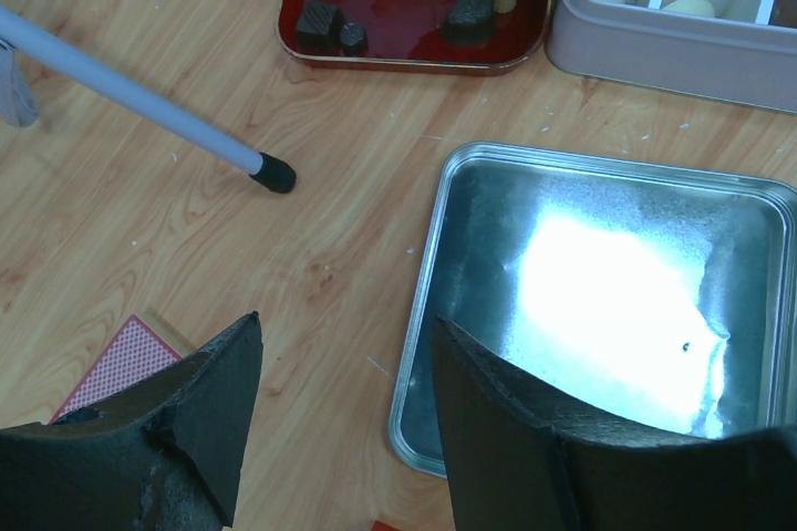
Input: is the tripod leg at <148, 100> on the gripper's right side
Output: no
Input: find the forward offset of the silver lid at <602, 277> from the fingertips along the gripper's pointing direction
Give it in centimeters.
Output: 7.9
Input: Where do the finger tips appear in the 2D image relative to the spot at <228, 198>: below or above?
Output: below
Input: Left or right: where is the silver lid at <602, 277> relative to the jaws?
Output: right
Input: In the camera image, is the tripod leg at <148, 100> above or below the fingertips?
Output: above
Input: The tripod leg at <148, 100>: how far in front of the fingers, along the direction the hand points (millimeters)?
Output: 129
